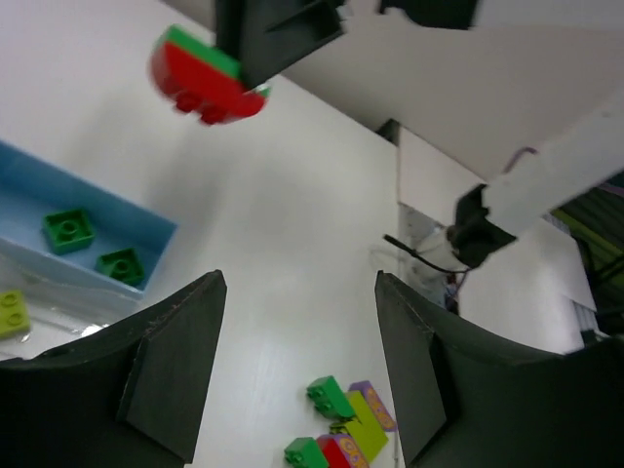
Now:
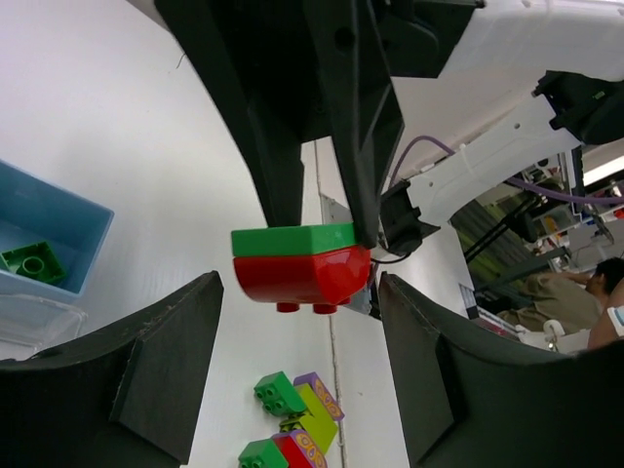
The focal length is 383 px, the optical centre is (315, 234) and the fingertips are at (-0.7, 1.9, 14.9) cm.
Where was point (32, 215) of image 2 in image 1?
[124, 226]
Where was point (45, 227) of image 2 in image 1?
[136, 235]
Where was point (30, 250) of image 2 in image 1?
[122, 253]
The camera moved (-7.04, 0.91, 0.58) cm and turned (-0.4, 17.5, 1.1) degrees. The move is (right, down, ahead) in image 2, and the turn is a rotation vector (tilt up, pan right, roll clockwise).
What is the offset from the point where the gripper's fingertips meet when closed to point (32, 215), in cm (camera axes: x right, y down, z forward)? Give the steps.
In image 1: (124, 226)
Lens distortion: small
Without the rotation = (124, 226) rotated by (0.4, -17.5, -1.1) degrees = (-55, 227)
Disparity in x = -55 - 32 = -87 px
Pixels from centre = -55 - 315 = -370 px
Depth = (focal length * move right - pixels from centre * move ahead) / disparity = (383 * (-7.04) - (-370) * 0.58) / (-87) = (-2696.32 - (-214.6)) / (-87) = -2481.72 / (-87) = 28.5 cm
Right of the camera: about -21.3 cm
Down from the camera: about -1.4 cm
Offset = (right, down, depth) - fingertips = (-21.3, -1.4, 28.5) - (-0.7, 1.9, 14.9) = (-20.6, -3.3, 13.6) cm
Would the fingertips close on that exact spot? no
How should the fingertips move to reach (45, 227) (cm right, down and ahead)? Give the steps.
In image 1: (136, 235)
Lens distortion: small
Without the rotation = (136, 235) rotated by (0.4, -17.5, -1.1) degrees = (-37, 238)
Disparity in x = -37 - 45 = -82 px
Pixels from centre = -37 - 315 = -352 px
Depth = (focal length * move right - pixels from centre * move ahead) / disparity = (383 * (-7.04) - (-352) * 0.58) / (-82) = (-2696.32 - (-204.16)) / (-82) = -2492.16 / (-82) = 30.4 cm
Right of the camera: about -21.7 cm
Down from the camera: about -0.5 cm
Offset = (right, down, depth) - fingertips = (-21.7, -0.5, 30.4) - (-0.7, 1.9, 14.9) = (-21.0, -2.4, 15.5) cm
Would the fingertips close on that exact spot? no
